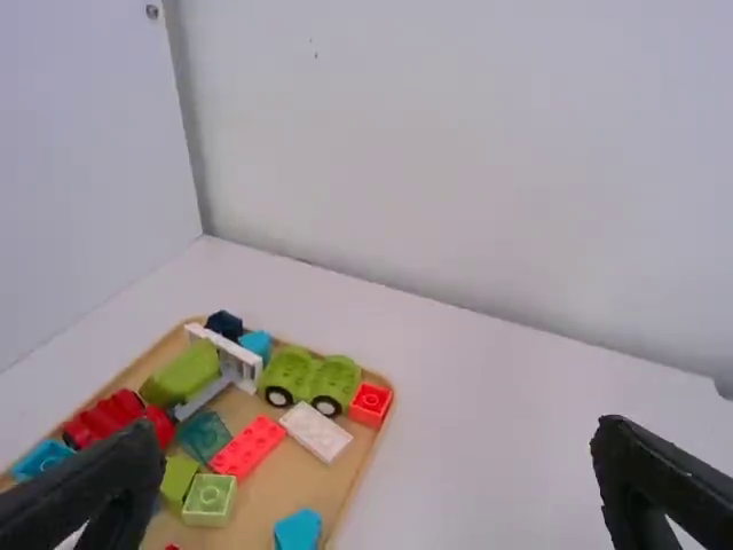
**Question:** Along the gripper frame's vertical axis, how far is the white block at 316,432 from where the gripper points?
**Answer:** Down: 23.0 centimeters

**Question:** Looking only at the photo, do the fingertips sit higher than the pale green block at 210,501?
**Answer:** Yes

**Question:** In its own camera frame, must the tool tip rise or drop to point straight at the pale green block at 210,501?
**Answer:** Down

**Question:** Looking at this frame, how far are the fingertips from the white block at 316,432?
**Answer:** 33.2 centimeters

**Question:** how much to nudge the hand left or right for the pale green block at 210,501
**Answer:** Left: 12.9 centimeters

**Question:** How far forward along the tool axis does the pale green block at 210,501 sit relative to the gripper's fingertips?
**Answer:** 16.2 centimeters

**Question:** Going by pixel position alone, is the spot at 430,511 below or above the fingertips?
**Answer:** Below

